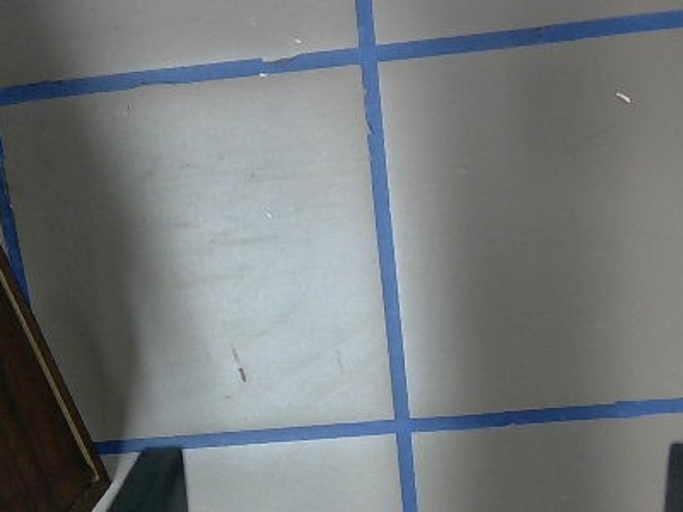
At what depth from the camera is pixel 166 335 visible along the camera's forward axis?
518 mm

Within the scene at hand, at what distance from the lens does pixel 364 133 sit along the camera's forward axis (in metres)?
0.48

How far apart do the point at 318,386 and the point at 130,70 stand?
22.7 centimetres

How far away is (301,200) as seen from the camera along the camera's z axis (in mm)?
493

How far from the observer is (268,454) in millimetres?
529

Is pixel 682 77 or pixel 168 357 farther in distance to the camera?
pixel 168 357

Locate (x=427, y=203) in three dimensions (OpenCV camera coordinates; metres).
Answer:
(0.053, -0.032, 0.487)

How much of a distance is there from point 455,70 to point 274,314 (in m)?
0.19

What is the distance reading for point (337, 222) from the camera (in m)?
0.49

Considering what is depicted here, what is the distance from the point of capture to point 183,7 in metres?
0.47

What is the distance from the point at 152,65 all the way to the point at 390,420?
0.873 feet

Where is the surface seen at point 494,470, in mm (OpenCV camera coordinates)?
(100, 141, 519)

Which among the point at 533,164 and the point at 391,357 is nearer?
the point at 533,164

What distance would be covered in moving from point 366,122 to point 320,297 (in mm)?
113

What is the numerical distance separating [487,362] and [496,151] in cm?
13.4

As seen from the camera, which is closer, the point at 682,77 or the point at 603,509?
the point at 682,77

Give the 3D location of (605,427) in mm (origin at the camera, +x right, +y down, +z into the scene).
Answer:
(170, 110, 507)

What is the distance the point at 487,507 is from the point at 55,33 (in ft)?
1.32

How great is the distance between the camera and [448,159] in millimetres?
480

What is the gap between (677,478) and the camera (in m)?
0.14

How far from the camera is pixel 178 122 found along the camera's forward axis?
489 millimetres
